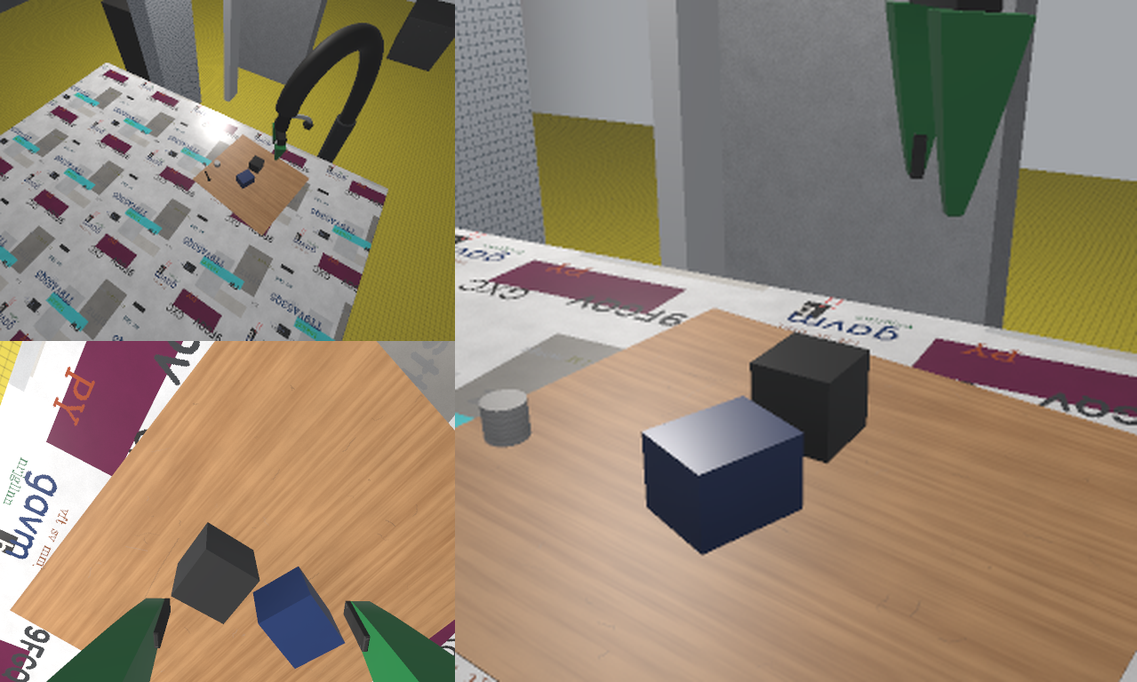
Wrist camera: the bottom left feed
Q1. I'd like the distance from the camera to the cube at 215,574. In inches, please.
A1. 9.2

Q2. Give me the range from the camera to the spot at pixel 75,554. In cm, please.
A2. 27.6

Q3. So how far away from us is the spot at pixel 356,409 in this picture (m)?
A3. 0.240

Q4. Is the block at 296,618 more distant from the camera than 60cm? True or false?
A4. false

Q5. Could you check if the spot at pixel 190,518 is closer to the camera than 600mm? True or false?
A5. true

